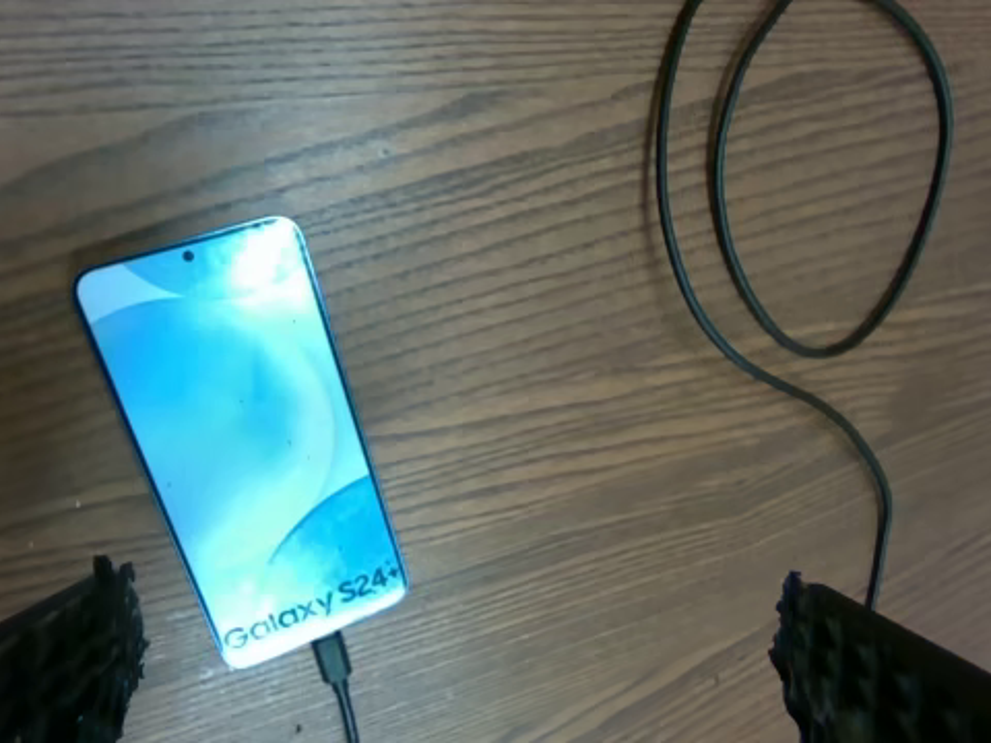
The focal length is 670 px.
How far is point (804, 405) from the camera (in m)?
0.34
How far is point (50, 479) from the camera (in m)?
0.23
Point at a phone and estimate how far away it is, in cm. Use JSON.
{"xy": [203, 310], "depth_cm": 22.4}
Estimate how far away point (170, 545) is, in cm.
24.3
